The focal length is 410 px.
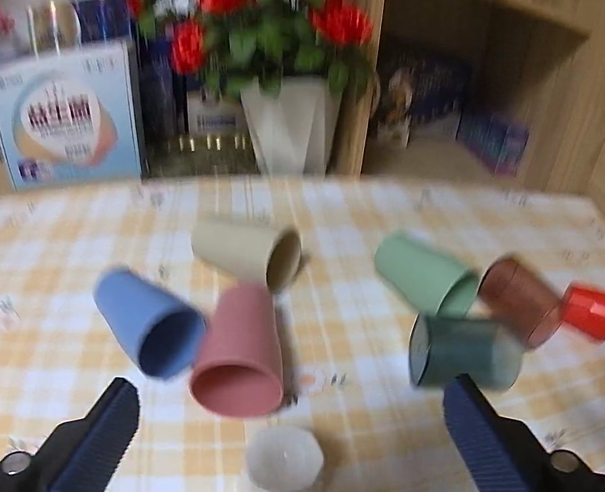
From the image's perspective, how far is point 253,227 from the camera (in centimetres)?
40.2

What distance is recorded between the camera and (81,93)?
557mm

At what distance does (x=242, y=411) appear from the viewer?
304 mm

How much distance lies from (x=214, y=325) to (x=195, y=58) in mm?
359

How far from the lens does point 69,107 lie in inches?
22.26

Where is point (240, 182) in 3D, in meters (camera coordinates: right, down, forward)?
(-0.094, -0.097, 0.610)

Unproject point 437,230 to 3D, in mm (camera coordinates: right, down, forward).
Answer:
(191, -23, 552)

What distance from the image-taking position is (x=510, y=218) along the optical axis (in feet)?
1.99

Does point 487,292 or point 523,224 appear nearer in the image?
point 487,292

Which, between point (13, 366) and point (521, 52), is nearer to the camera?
point (13, 366)

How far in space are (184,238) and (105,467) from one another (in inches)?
16.86

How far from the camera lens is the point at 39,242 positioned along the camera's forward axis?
0.46m

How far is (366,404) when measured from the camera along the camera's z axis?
0.32 metres

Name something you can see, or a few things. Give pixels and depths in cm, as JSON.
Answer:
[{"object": "pink cup", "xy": [240, 355], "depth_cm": 27.2}, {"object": "white cup", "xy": [284, 463], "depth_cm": 21.6}]

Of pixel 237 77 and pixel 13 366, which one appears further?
pixel 237 77

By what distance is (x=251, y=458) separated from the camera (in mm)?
217

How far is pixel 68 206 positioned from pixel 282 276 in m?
0.35

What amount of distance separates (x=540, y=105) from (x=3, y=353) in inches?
37.87
